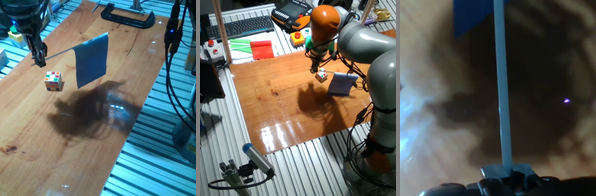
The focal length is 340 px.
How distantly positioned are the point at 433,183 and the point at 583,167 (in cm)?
19.8

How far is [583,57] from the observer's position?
1.544ft

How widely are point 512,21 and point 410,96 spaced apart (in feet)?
0.525

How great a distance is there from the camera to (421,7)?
1.369 feet

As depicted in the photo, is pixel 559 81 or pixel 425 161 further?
pixel 559 81

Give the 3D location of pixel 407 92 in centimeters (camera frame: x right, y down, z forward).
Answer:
(-11.2, -0.7, 41.5)

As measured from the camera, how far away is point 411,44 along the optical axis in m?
0.415

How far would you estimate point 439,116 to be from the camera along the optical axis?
16.74 inches

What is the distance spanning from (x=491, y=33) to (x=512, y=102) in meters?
0.092

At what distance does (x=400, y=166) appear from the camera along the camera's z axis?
414 millimetres

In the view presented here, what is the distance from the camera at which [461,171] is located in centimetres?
43.3

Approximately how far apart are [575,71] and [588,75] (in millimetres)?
18

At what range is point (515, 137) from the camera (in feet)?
1.476

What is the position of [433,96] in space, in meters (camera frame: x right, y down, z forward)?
(-0.081, -0.001, 0.423)

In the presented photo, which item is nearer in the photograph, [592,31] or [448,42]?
[448,42]

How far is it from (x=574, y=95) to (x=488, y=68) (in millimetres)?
119

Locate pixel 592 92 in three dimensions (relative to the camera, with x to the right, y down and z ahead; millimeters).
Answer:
(122, -7, 475)

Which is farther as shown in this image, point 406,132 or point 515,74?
point 515,74

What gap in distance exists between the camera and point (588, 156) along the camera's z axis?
475 millimetres

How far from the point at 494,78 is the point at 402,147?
5.71 inches

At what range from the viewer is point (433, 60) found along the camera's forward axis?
16.62 inches
